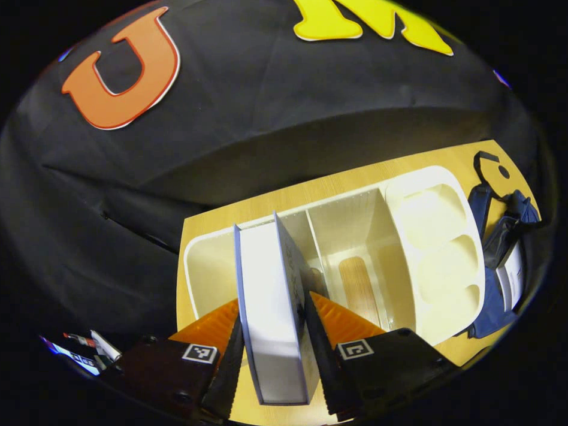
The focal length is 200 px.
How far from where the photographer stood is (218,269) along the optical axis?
0.235 m

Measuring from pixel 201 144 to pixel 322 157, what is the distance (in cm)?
25.0

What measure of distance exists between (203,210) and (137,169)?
0.790 feet

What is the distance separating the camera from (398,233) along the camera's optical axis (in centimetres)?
17.5

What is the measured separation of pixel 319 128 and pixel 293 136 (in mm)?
51

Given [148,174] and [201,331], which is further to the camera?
[148,174]

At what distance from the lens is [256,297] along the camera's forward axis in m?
0.112

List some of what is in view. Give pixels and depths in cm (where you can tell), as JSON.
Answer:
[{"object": "book", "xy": [273, 308], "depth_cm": 10.6}, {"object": "table", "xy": [207, 222], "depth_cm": 48.2}, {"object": "white shelf", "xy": [434, 237]}]

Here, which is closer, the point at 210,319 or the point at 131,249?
the point at 210,319

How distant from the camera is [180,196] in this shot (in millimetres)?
440

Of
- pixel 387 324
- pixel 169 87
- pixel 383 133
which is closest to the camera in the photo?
pixel 169 87

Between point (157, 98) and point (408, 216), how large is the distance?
0.424 metres

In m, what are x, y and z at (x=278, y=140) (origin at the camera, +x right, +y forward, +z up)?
(-0.010, 0.333, 0.155)

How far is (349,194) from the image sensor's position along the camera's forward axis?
185 mm

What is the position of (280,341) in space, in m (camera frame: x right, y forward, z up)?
(-0.002, 0.092, -0.091)

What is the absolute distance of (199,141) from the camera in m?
0.312

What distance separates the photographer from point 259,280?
117mm

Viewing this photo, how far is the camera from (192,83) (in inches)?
8.28
